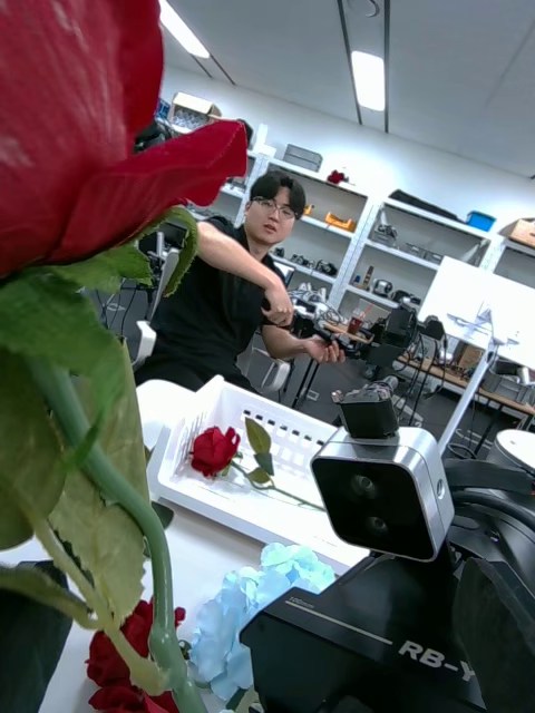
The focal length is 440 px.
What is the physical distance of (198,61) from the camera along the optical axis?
17.435 feet

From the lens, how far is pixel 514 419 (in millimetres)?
5015

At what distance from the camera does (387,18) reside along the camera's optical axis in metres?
3.200

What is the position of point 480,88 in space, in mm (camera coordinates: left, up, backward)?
(-1827, 2276, -3659)

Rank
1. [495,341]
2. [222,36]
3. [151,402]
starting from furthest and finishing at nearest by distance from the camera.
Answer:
1. [222,36]
2. [495,341]
3. [151,402]

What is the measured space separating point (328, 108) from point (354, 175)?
851mm

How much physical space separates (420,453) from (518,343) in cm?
266.6

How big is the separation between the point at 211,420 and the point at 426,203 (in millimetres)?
5238

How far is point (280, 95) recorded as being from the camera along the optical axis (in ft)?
17.945

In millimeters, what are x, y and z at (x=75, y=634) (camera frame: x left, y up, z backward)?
(180, -265, -411)

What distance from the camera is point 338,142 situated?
5529mm

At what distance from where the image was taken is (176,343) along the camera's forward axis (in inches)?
58.58

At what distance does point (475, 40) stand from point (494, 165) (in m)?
2.327

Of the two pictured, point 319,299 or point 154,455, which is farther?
point 319,299

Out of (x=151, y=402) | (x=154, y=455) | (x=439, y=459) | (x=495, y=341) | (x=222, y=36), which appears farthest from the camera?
(x=222, y=36)

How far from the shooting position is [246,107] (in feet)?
18.846

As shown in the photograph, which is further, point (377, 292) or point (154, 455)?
point (377, 292)

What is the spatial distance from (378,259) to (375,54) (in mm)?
2301

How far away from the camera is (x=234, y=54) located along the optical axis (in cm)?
476.7

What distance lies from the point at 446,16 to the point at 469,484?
12.523ft

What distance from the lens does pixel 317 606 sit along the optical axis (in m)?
0.178

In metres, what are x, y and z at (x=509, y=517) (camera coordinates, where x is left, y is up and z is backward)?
(-0.122, -0.080, -0.215)

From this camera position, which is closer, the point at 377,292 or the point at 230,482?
the point at 230,482
